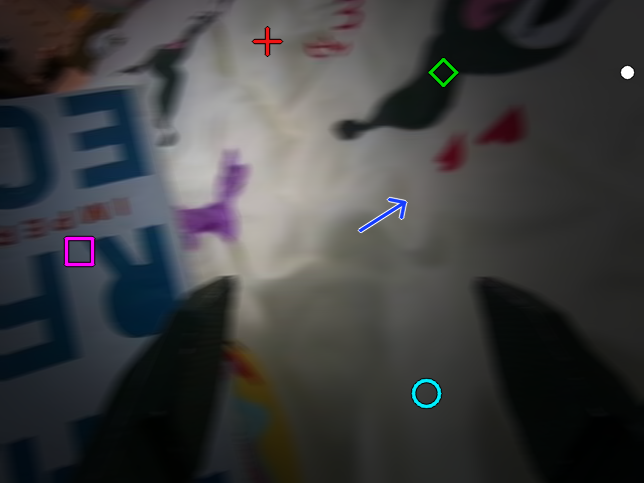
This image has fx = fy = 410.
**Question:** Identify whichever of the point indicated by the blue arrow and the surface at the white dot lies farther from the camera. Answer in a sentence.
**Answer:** Of the point indicated by the blue arrow and the surface at the white dot, the camera is farther from the point indicated by the blue arrow.

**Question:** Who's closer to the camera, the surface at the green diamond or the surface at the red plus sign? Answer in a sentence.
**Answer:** In the comparison between the surface at the green diamond and the surface at the red plus sign, the closer to the camera is the surface at the green diamond.

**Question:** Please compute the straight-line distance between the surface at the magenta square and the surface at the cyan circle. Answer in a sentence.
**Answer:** The direct distance between the surface at the magenta square and the surface at the cyan circle works out to 12.9 centimetres.

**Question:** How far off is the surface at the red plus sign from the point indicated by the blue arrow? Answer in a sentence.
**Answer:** Going straight from the point indicated by the blue arrow to the surface at the red plus sign covers 25.5 centimetres.

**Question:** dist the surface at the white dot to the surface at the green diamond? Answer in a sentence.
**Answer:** Between the surface at the white dot and the surface at the green diamond, the distance is 9.1 centimetres.

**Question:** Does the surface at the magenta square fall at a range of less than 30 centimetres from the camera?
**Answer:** yes

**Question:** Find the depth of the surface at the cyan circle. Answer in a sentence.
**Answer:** The distance between the lens and the surface at the cyan circle is 14.7 centimetres.

